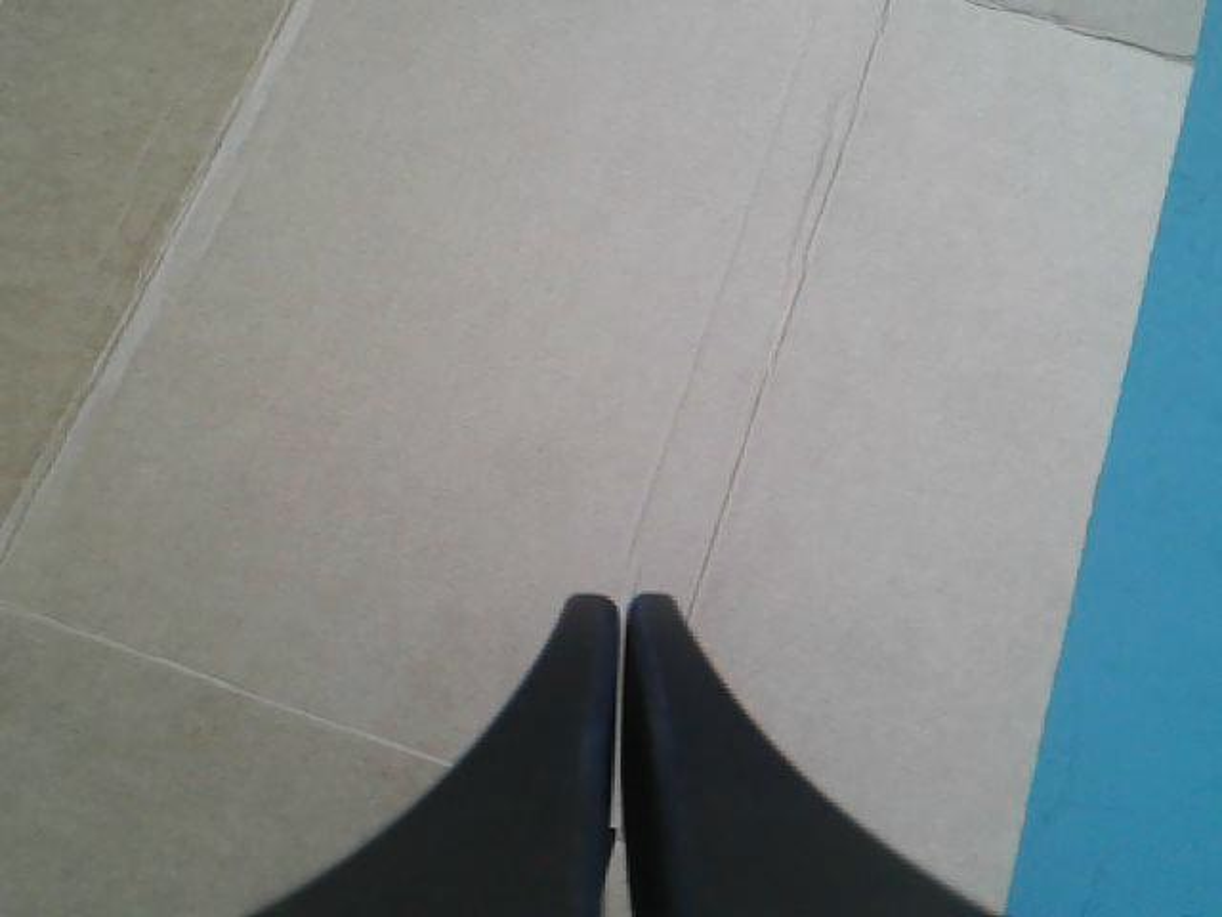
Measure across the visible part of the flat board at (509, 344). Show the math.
Real size: about 28.3 cm
Edges: (163, 265), (1095, 480)
Size in pixels = sqrt((1095 - 163)^2 + (480 - 265)^2) = 956 px
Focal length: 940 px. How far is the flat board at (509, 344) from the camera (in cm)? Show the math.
Depth = focal length * real size / size in pixels = 940 * 28.3 / 956 = 27.8 cm
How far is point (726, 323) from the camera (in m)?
0.284
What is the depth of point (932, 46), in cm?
30.9
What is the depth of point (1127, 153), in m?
0.299
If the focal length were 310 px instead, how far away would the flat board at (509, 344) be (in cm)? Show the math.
Depth = focal length * real size / size in pixels = 310 * 28.3 / 956 = 9.2 cm
